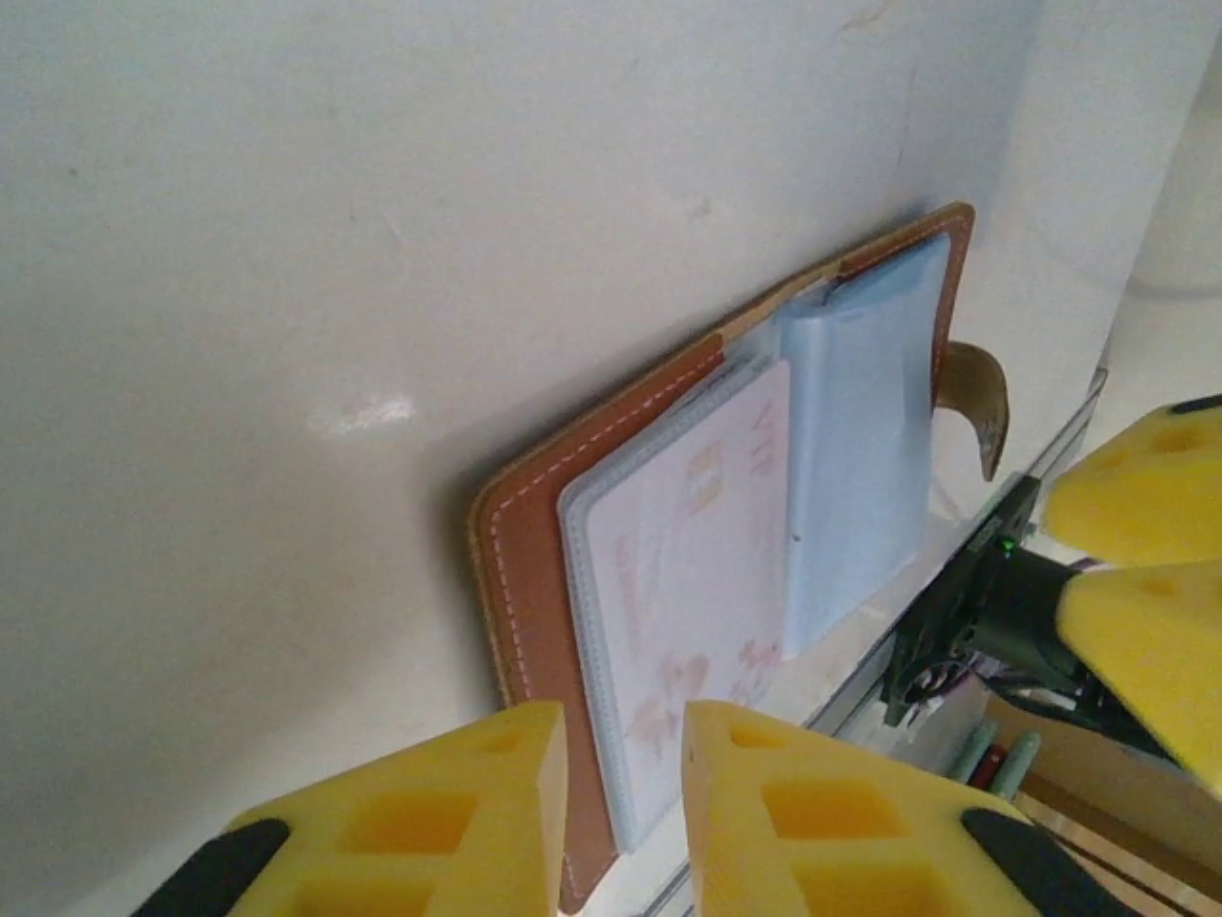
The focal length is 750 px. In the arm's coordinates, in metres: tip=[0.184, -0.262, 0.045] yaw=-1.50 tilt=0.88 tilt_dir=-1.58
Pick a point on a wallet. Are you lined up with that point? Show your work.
Wallet: pixel (516, 539)
Going straight down, the gripper lands at: (485, 645)
Error right in the image ≈ 0.008 m
Error up in the image ≈ 0.014 m
Image right, in the arm's axes = (cos(yaw), sin(yaw)) = (cos(-1.50), sin(-1.50)) = (0.071, -0.997)
Image up, in the arm's axes = (-sin(yaw), cos(yaw)) = (0.997, 0.071)
Move = error right * image right + error up * image up = 0.008 * (0.071, -0.997) + 0.014 * (0.997, 0.071) = (0.015, -0.007) m
New position = tip + move = (0.184, -0.262) + (0.015, -0.007) = (0.199, -0.269) m
Length of the move = sqrt(0.015^2 + (-0.007)^2) = 0.017 m
Lined up (within 0.02 m)? 0.017 < 0.02, so yes
